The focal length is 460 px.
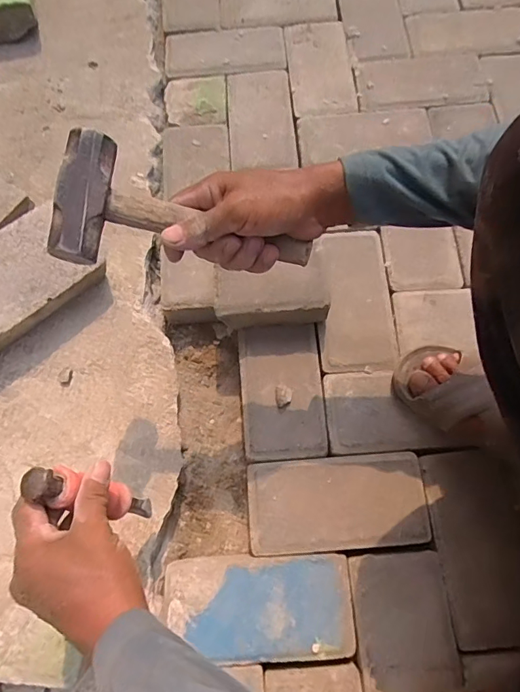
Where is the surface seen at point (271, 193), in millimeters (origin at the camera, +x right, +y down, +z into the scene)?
(9, -117, 353)

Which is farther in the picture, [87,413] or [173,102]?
[173,102]

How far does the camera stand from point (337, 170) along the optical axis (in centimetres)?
35.0

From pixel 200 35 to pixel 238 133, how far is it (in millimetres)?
215

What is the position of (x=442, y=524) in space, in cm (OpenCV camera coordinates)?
(21.0, 20.6, 52.9)

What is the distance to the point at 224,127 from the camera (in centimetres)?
70.1

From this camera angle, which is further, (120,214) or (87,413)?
(87,413)

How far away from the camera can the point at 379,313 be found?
615 mm

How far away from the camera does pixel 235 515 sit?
1.899 ft

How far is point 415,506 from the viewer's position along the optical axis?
20.99 inches

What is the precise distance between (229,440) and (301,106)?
1.690 feet

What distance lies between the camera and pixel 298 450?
55.6cm

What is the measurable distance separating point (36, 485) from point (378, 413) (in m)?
0.390

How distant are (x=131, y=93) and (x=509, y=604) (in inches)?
34.34

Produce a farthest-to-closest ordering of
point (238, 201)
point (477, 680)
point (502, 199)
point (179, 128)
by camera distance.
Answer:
point (179, 128), point (477, 680), point (238, 201), point (502, 199)

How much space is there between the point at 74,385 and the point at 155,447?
0.130m

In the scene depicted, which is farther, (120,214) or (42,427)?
(42,427)

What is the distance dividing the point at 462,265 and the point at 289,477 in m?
0.372

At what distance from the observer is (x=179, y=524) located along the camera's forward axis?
0.582m

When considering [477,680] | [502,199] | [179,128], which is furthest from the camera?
[179,128]

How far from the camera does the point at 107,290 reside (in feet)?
2.061

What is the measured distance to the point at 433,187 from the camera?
34.9cm

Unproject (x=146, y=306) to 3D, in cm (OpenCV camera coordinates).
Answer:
(-15.8, -5.5, 64.0)
